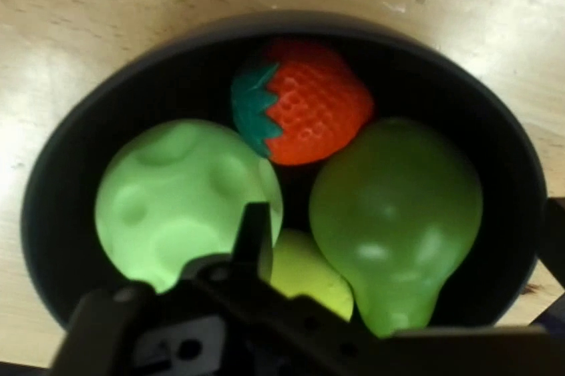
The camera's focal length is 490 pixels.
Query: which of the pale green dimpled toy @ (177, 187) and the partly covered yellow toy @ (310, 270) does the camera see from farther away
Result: the partly covered yellow toy
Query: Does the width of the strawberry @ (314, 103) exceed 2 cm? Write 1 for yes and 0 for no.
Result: 1
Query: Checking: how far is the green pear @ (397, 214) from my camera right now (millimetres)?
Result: 163 mm.
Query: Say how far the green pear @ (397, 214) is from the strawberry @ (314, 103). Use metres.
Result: About 0.046 m apart.
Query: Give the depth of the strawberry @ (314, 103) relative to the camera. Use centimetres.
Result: Roughly 15.1 cm from the viewpoint.
